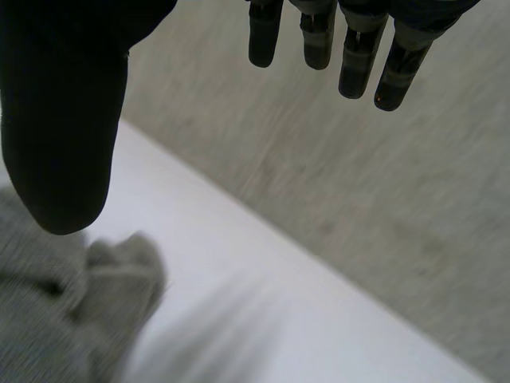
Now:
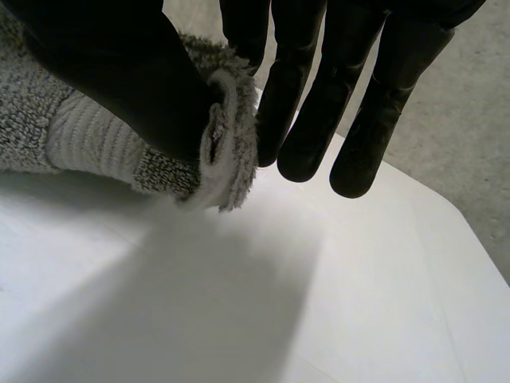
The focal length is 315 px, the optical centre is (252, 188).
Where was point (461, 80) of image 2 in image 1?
[507, 276]
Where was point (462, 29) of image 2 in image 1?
[504, 232]
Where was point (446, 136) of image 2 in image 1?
[495, 325]
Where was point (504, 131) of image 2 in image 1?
out of view
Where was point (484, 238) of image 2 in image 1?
out of view
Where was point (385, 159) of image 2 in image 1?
[429, 336]
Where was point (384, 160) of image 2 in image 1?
[428, 336]
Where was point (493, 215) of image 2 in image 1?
out of view
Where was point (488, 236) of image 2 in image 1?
out of view
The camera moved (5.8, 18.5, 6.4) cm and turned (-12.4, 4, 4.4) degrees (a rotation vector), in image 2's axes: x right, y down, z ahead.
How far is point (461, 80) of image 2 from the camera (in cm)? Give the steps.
Same point in image 1: (507, 276)
Lens distortion: small
Without the rotation = (507, 276) rotated by (12.4, -4, -4.4) degrees = (469, 186)
Shift in y = 186 - 80 = 106 px
Pixels from centre = 186 - 188 = -2 px
Depth = (focal length * move down - pixels from centre * move ahead) / shift = (315 * 18.5 - (-2) * 6.4) / 106 = (5827.5 - (-12.8)) / 106 = 5840.3 / 106 = 55.1 cm
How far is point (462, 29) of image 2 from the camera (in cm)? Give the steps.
Same point in image 1: (504, 232)
Lens distortion: small
Without the rotation = (504, 232) rotated by (12.4, -4, -4.4) degrees = (470, 145)
Shift in y = 145 - 29 = 116 px
Pixels from centre = 145 - 188 = -43 px
Depth = (focal length * move down - pixels from centre * move ahead) / shift = (315 * 18.5 - (-43) * 6.4) / 116 = (5827.5 - (-275.2)) / 116 = 6102.7 / 116 = 52.6 cm
